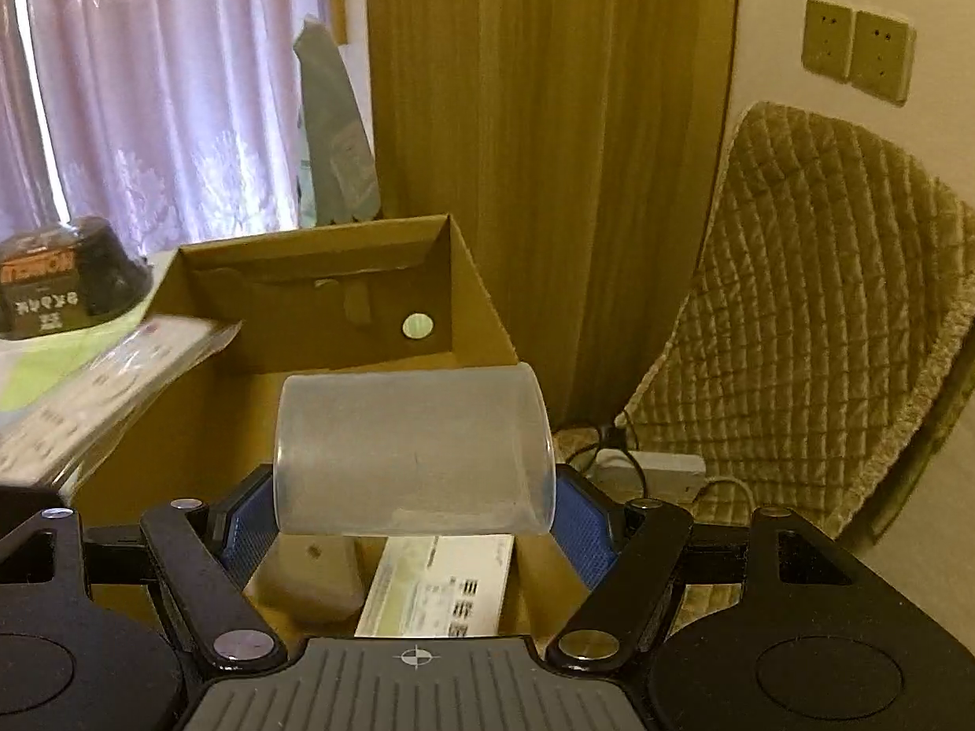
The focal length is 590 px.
longest extent of the translucent plastic cup = 6.3 cm
measured distance the translucent plastic cup located at (449, 452) to the box located at (319, 299) = 33.6 cm
the translucent plastic cup vs the box located at (319, 299) nearer = the translucent plastic cup
